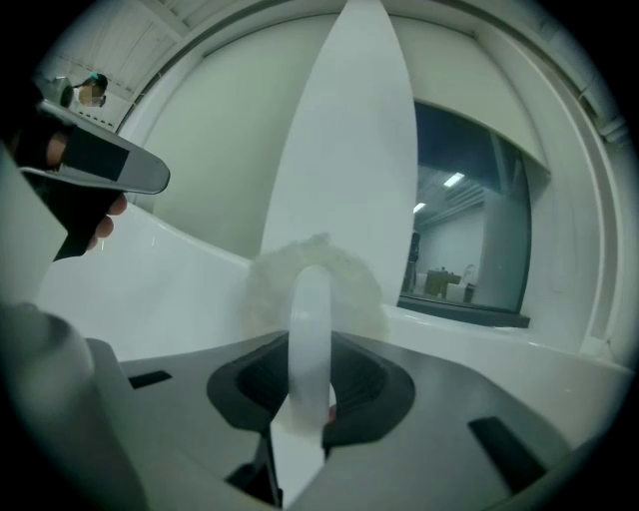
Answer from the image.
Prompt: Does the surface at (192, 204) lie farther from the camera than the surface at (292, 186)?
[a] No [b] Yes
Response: [b] Yes

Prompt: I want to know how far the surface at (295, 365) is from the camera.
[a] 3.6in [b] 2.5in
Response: [a] 3.6in

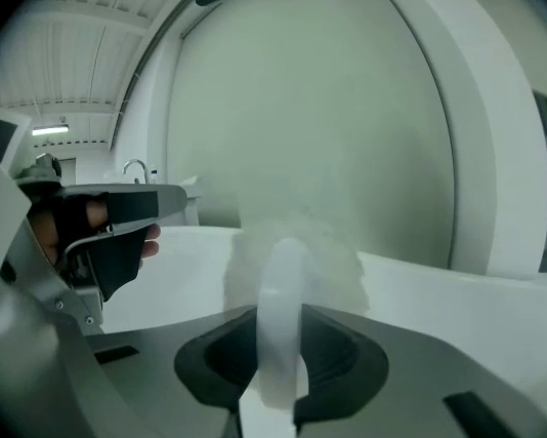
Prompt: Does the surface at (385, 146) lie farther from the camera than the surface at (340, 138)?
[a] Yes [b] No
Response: [b] No

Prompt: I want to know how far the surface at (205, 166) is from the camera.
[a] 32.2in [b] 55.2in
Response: [a] 32.2in

